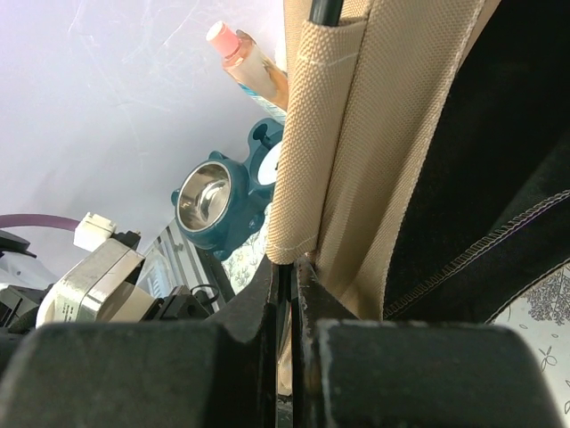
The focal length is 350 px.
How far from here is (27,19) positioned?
1.432 feet

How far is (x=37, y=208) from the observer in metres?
0.573

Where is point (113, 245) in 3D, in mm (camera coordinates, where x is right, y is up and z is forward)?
(-96, -15, 191)

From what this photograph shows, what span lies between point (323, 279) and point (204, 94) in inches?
20.91

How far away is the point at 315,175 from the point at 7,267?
0.477 m

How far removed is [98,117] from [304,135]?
0.551 metres

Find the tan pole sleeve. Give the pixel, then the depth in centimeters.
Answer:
(307, 134), 9.5 centimeters

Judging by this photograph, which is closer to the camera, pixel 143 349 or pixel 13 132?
pixel 143 349

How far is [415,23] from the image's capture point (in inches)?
3.46

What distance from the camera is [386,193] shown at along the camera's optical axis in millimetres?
124

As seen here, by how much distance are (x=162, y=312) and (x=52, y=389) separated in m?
0.203

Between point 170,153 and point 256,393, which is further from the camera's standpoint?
point 170,153

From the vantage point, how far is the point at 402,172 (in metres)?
0.120

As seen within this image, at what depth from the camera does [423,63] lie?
0.097 meters

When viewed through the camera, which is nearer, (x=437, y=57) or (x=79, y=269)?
(x=437, y=57)

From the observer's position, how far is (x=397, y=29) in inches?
3.44

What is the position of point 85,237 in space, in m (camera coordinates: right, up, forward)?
(-0.119, -0.012, 0.202)

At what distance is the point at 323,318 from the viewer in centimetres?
7.9
